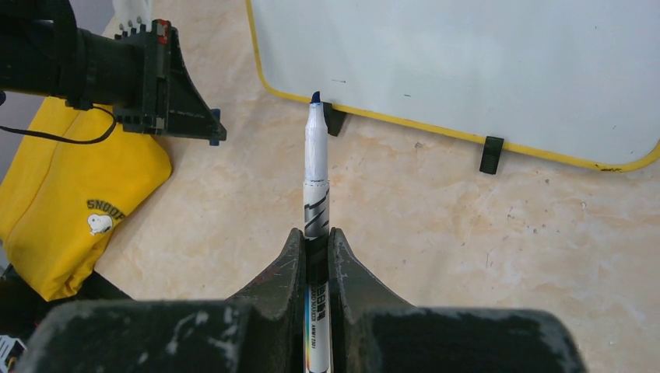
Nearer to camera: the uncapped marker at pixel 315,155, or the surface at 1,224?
uncapped marker at pixel 315,155
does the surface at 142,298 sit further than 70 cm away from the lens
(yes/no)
no
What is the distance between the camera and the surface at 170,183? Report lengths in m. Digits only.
0.427
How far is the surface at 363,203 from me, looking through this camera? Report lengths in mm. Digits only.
322
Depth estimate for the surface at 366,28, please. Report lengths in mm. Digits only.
274
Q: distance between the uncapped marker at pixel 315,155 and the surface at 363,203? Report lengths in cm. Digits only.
20.9
